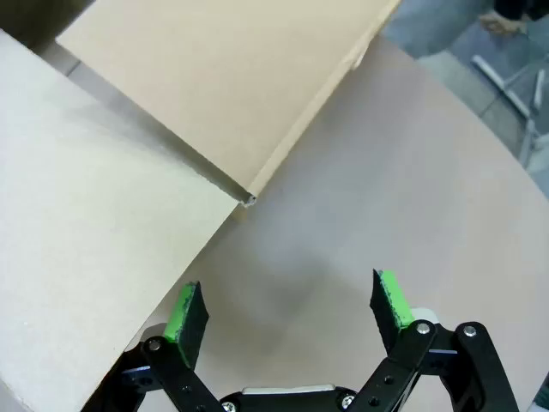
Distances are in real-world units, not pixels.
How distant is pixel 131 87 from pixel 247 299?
18.5 centimetres

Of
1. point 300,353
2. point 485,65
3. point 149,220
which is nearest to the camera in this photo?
point 149,220

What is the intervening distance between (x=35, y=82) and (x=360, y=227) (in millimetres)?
271

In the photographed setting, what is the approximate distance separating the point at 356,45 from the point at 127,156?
139mm

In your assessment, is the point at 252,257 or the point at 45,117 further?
the point at 252,257

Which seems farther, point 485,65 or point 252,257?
point 485,65

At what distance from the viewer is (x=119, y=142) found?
0.142m

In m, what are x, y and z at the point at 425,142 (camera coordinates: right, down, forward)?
(0.152, -0.070, 0.286)

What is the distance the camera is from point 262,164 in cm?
14.8

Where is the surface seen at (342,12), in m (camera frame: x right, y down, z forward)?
(0.039, -0.116, 0.155)

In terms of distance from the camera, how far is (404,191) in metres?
0.277

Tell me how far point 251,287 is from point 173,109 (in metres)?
0.165

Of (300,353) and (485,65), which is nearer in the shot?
(300,353)

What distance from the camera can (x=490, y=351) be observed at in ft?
0.250

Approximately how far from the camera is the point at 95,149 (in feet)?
0.451

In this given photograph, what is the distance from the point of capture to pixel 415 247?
0.273 metres

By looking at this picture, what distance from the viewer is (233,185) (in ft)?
0.492

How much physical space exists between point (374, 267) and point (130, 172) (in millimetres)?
213

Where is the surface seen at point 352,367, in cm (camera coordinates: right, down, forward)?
(6.9, 14.0, 25.3)

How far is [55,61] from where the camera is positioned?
9.57 inches

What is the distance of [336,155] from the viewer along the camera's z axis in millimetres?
272

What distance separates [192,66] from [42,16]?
30.8 centimetres

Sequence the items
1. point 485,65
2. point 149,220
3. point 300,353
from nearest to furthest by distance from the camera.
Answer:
point 149,220, point 300,353, point 485,65
